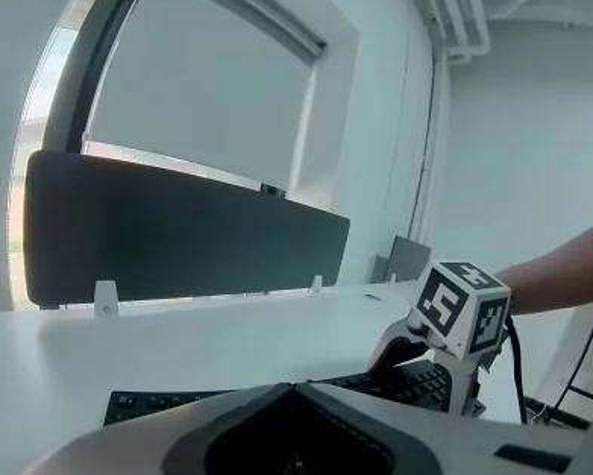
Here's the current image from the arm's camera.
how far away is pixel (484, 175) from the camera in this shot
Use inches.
59.4 inches.
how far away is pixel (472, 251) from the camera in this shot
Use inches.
60.4 inches.
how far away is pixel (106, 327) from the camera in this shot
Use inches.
10.5 inches.
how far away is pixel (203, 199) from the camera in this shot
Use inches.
16.0 inches.
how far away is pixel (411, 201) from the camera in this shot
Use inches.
59.5 inches.
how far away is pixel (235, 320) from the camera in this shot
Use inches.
15.5 inches.
